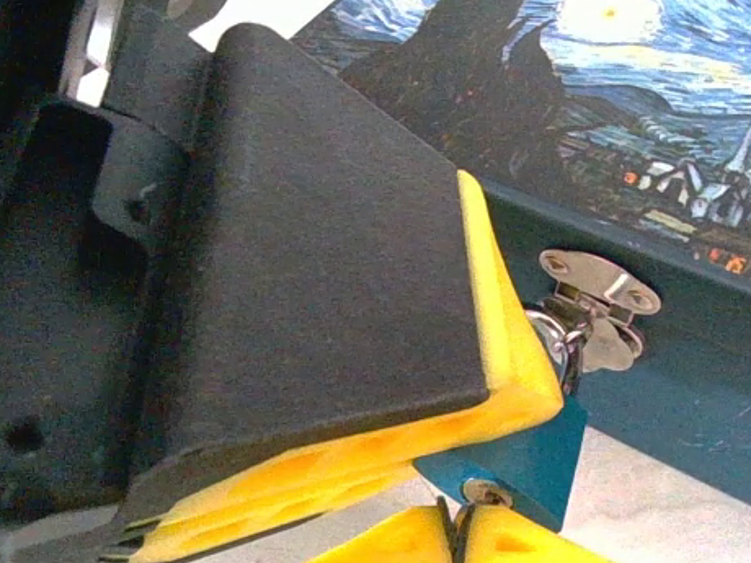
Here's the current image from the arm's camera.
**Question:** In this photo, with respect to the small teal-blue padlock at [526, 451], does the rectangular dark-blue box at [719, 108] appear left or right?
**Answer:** right

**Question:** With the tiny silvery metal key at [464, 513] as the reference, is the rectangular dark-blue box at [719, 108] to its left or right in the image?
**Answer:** right

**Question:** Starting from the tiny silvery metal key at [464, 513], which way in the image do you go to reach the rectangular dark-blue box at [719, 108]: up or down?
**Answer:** up

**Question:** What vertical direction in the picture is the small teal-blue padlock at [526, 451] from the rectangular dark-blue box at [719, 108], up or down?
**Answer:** down

